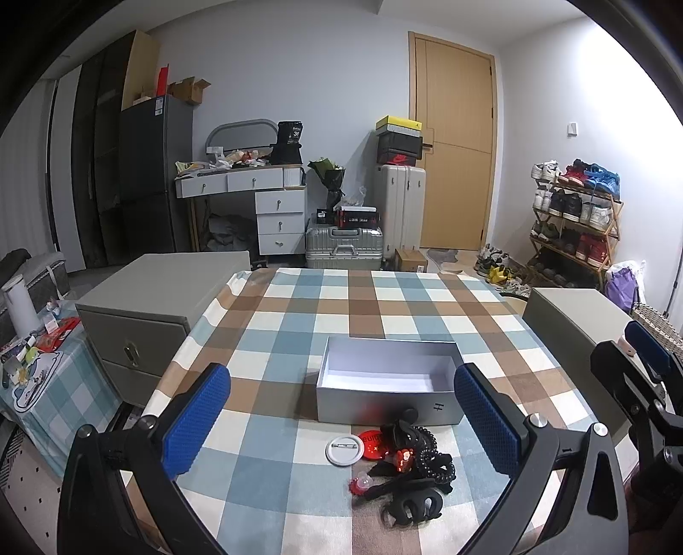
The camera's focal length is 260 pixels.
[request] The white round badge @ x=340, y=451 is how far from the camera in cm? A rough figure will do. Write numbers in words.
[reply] twenty-five centimetres
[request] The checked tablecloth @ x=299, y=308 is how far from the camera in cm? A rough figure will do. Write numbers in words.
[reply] fifty-three centimetres
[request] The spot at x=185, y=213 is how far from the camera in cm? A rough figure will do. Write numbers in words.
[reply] one hundred seventy-four centimetres
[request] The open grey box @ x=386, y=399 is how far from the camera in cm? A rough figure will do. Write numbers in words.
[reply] twenty-six centimetres
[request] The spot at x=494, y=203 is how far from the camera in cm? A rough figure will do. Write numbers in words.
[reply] two hundred sixteen centimetres
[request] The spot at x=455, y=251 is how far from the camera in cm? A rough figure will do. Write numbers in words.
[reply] two hundred thirty-five centimetres
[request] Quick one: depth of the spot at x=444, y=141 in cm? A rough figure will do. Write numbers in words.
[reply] one hundred ninety-two centimetres
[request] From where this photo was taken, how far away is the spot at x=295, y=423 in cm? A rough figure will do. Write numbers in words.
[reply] twenty-nine centimetres
